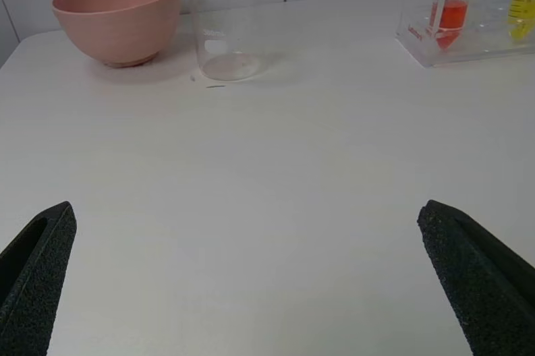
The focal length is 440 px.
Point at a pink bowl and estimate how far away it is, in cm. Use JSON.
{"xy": [117, 21], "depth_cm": 44.7}
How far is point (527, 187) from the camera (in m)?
0.303
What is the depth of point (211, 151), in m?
0.372
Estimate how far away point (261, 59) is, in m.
0.472
